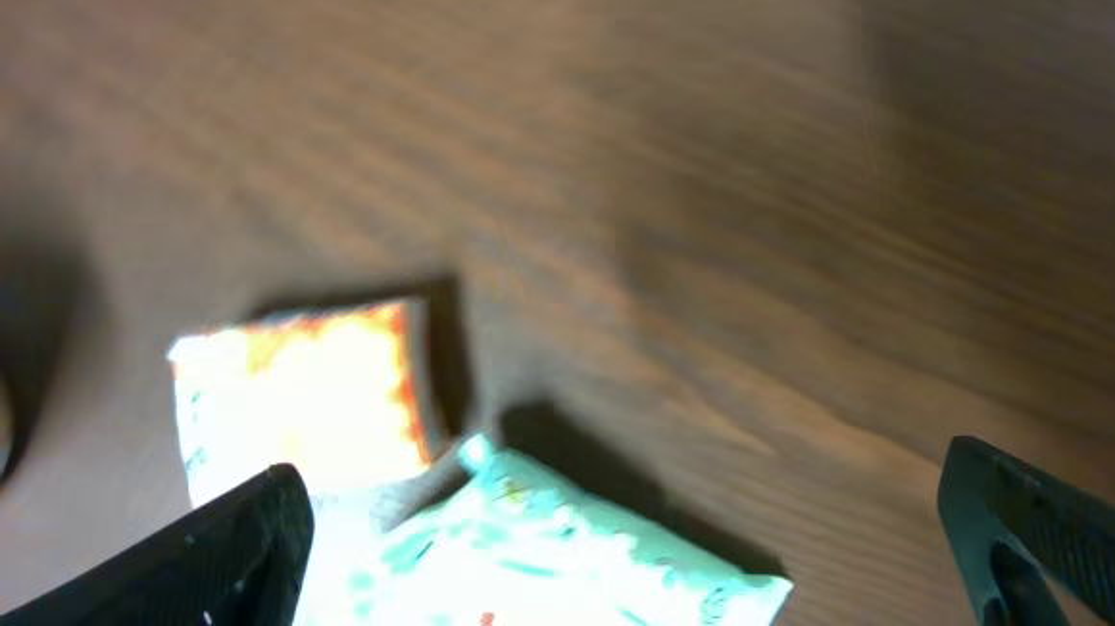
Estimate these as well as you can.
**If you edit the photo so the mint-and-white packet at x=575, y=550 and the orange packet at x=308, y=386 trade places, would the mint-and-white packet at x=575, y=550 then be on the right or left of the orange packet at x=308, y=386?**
left

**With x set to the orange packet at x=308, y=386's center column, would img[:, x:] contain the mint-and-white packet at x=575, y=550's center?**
yes

